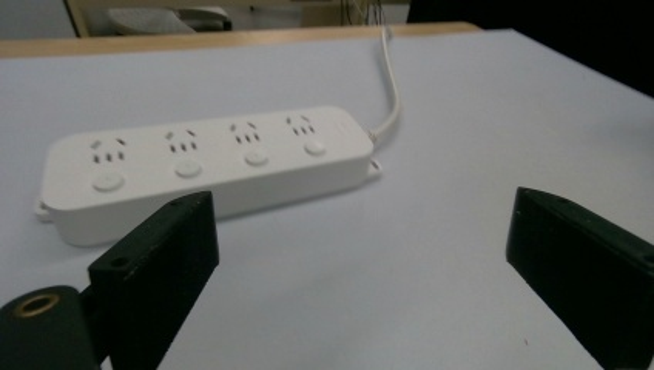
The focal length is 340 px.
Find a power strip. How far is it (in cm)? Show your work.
Pixel: (275, 158)
Endpoints: (41, 199), (362, 130)
Span in the image = √((362 - 41)² + (199 - 130)²) = 328 px
True span ≈ 20.1 cm
Distance = focal length · true span / span in the image = 340 · 20.1 / 328 = 20.8 cm
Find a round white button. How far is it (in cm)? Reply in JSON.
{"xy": [110, 181], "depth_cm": 18.4}
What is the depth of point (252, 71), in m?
0.363
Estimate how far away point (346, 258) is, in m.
0.211
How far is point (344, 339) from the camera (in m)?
0.174
